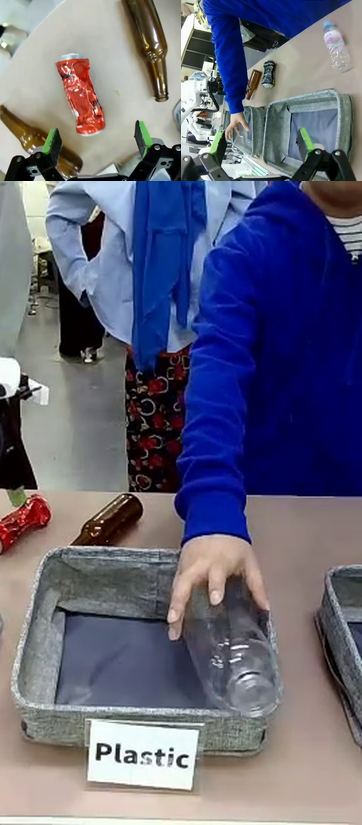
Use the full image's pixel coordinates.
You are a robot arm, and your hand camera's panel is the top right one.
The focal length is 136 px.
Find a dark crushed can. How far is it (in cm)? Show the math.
Location: (269, 73)
Edges: (267, 87), (269, 60)
Size in pixels = sqrt((269 - 267)^2 + (87 - 60)^2) = 27 px
Real size: about 13.5 cm
Distance = focal length * real size / size in pixels = 136 * 13.5 / 27 = 68.0 cm
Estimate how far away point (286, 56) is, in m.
0.597
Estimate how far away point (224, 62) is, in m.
0.532
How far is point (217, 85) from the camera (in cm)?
83.2
